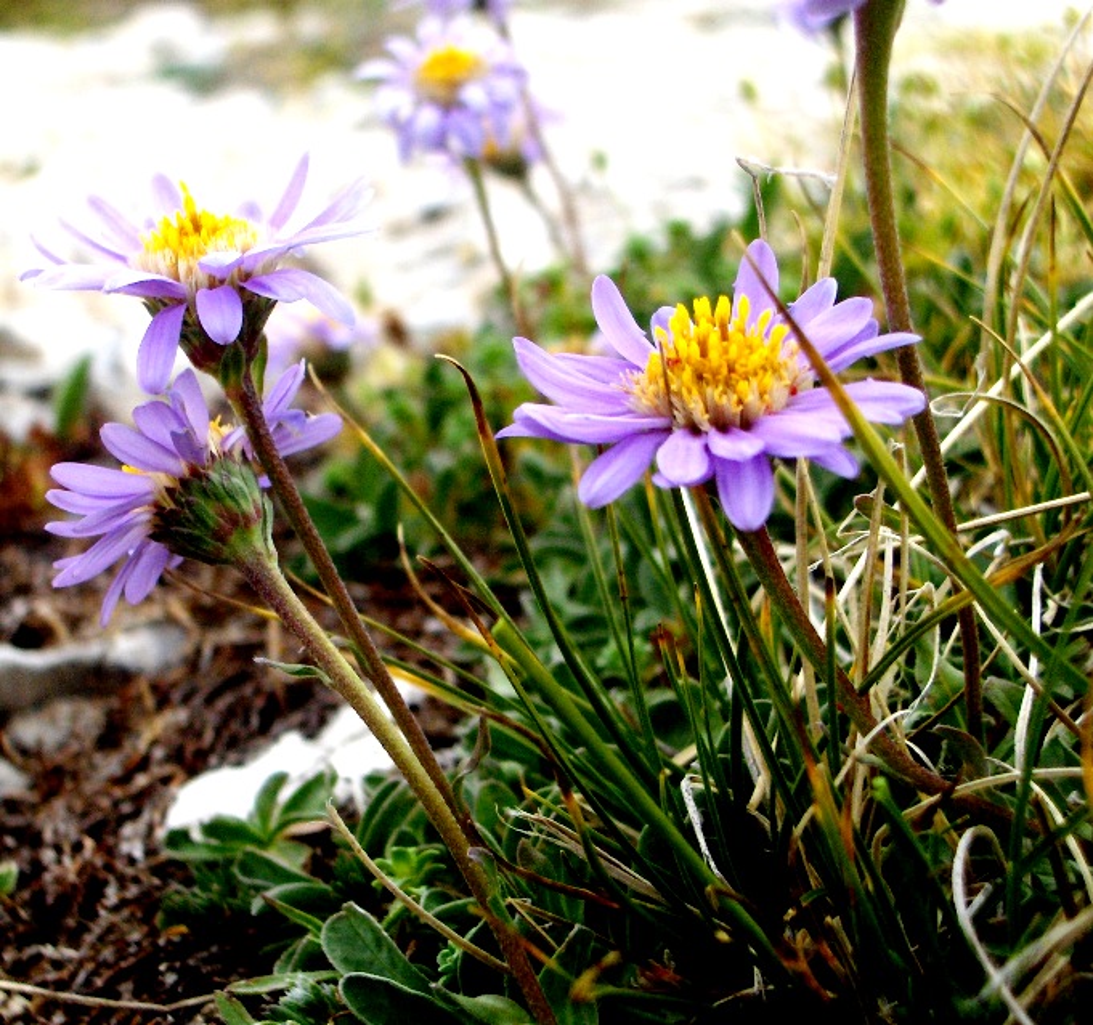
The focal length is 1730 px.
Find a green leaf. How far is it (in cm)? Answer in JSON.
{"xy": [368, 948], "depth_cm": 15.3}
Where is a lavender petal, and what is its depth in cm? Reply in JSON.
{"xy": [567, 380], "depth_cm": 13.7}
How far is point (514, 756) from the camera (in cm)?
18.0
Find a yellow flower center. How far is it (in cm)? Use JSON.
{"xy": [719, 368], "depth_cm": 13.3}
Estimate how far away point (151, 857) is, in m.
0.198
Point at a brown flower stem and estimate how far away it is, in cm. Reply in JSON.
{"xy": [337, 586], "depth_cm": 14.1}
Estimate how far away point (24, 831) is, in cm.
21.0
